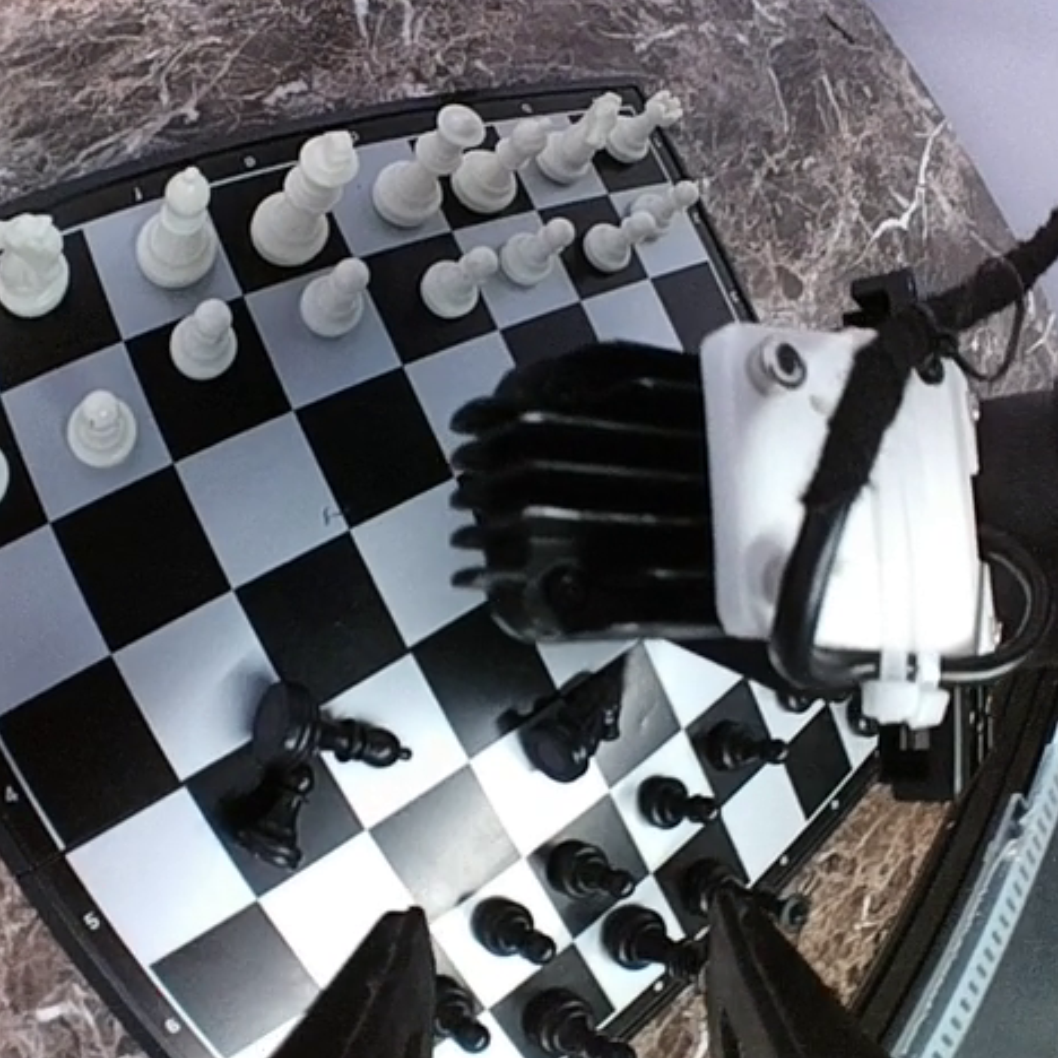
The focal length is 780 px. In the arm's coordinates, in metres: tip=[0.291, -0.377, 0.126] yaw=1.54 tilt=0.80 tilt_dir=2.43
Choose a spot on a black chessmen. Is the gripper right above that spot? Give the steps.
Black chessmen: pixel (665, 799)
Where the gripper would land: (352, 821)
Error right in the picture ≈ 0.092 m
Error up in the picture ≈ -0.003 m
Picture right, in the arm's axes = (cos(yaw), sin(yaw)) = (cos(1.54), sin(1.54)) = (0.031, 1.000)
Picture up, in the arm's axes = (-sin(yaw), cos(yaw)) = (-1.000, 0.031)
Move = error right · picture right + error up · picture up = 0.092 · (0.031, 1.000) + (-0.003) · (-1.000, 0.031) = (0.006, 0.092) m
Goal = tip + move = (0.291, -0.377) + (0.006, 0.092) = (0.297, -0.285) m
Length of the move = √(0.006² + 0.092²) = 0.092 m
Lined up (within 0.02 m)? 0.092 ≥ 0.02, so no
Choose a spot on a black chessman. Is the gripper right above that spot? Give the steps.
Black chessman: pixel (634, 932)
Where the gripper would land: (352, 821)
Error right in the picture ≈ 0.080 m
Error up in the picture ≈ -0.042 m
Picture right, in the arm's axes = (cos(yaw), sin(yaw)) = (cos(1.54), sin(1.54)) = (0.031, 1.000)
Picture up, in the arm's axes = (-sin(yaw), cos(yaw)) = (-1.000, 0.031)
Move = error right · picture right + error up · picture up = 0.080 · (0.031, 1.000) + (-0.042) · (-1.000, 0.031) = (0.044, 0.079) m
Goal = tip + move = (0.291, -0.377) + (0.044, 0.079) = (0.335, -0.298) m
Length of the move = √(0.044² + 0.079²) = 0.090 m
Lined up (within 0.02 m)? 0.090 ≥ 0.02, so no
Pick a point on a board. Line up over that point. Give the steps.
Board: pixel (91, 629)
Where the gripper would land: (352, 821)
Error right in the picture ≈ -0.060 m
Error up in the picture ≈ 0.043 m
Picture right, in the arm's axes = (cos(yaw), sin(yaw)) = (cos(1.54), sin(1.54)) = (0.031, 1.000)
Picture up, in the arm's axes = (-sin(yaw), cos(yaw)) = (-1.000, 0.031)
Move = error right · picture right + error up · picture up = -0.060 · (0.031, 1.000) + 0.043 · (-1.000, 0.031) = (-0.045, -0.059) m
Goal = tip + move = (0.291, -0.377) + (-0.045, -0.059) = (0.246, -0.436) m
Length of the move = √((-0.045)² + (-0.059)²) = 0.074 m
Lined up before the move (within 0.02 m)? 0.074 ≥ 0.02, so no
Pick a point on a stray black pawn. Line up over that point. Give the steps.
Stray black pawn: pixel (505, 928)
Where the gripper would land: (352, 821)
Error right in the picture ≈ 0.038 m
Error up in the picture ≈ -0.031 m
Picture right, in the arm's axes = (cos(yaw), sin(yaw)) = (cos(1.54), sin(1.54)) = (0.031, 1.000)
Picture up, in the arm's axes = (-sin(yaw), cos(yaw)) = (-1.000, 0.031)
Move = error right · picture right + error up · picture up = 0.038 · (0.031, 1.000) + (-0.031) · (-1.000, 0.031) = (0.032, 0.037) m
Goal = tip + move = (0.291, -0.377) + (0.032, 0.037) = (0.323, -0.340) m
Length of the move = √(0.032² + 0.037²) = 0.049 m
Lined up before the move (within 0.02 m)? 0.049 ≥ 0.02, so no
